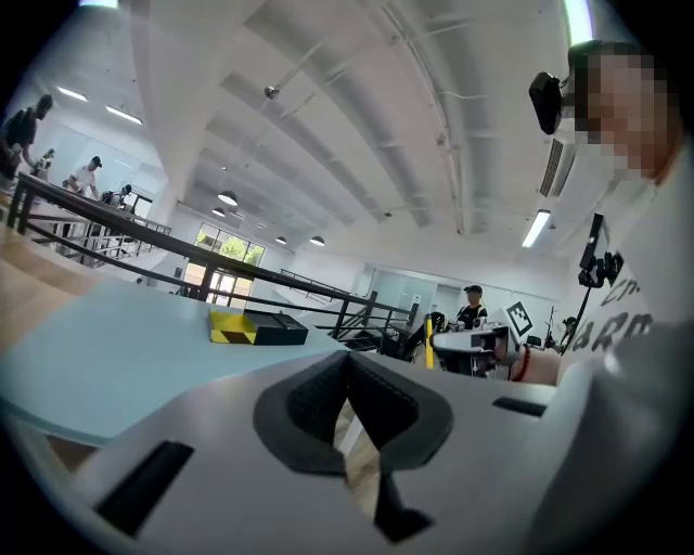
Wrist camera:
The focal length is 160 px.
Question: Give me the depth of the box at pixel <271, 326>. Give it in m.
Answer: 0.580 metres

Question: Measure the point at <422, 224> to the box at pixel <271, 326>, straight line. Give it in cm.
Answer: 442.0 centimetres

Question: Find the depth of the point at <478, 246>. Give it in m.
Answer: 3.326 metres

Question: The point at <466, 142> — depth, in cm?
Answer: 146.6 centimetres

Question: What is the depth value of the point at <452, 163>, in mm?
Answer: 1787 millimetres

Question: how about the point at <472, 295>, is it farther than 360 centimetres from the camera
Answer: No

